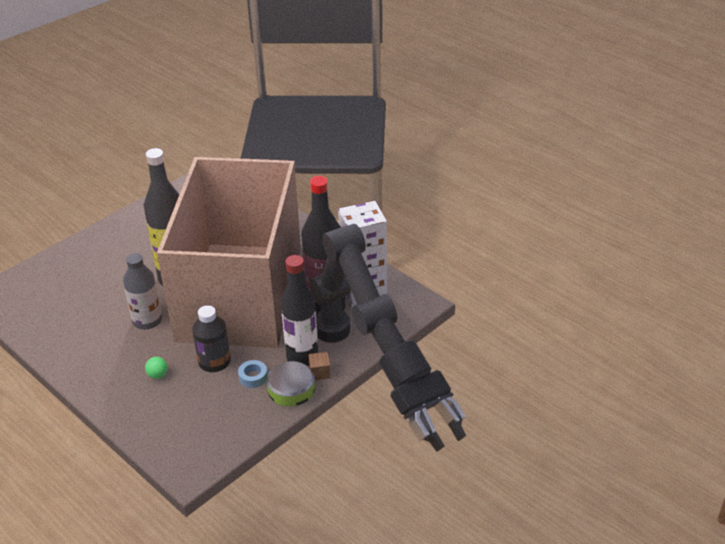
Estimate how far from the lens the bottle at (x=298, y=314) is.
Answer:
1.8 m
Please tell me the depth of the cube at (x=320, y=366) as seen from the camera.
Answer:
1.9 m
Estimate the distance from the camera to the can at (x=291, y=384).
Answer:
1.8 m
